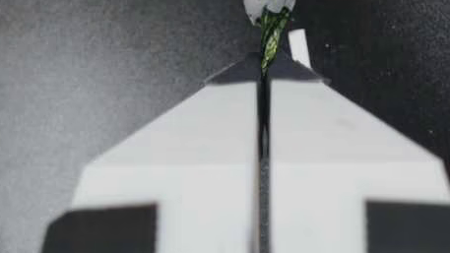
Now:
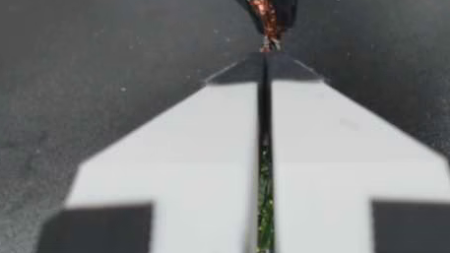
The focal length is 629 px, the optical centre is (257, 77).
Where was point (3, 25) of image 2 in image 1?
out of view
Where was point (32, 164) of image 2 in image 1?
out of view
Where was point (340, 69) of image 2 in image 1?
out of view
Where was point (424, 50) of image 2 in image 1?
out of view
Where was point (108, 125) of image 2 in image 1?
out of view
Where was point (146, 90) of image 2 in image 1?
out of view
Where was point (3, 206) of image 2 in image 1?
out of view
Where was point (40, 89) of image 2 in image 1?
out of view
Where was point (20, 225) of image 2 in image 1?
out of view
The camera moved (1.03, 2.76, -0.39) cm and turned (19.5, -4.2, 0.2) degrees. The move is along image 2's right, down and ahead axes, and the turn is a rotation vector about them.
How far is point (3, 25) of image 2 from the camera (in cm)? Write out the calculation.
Same point in image 1: out of view, so can't triangulate
Depth by eye ≈ 50.6 cm
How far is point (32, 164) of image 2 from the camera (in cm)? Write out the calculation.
Same point in image 1: out of view, so can't triangulate
Depth by eye ≈ 41.7 cm
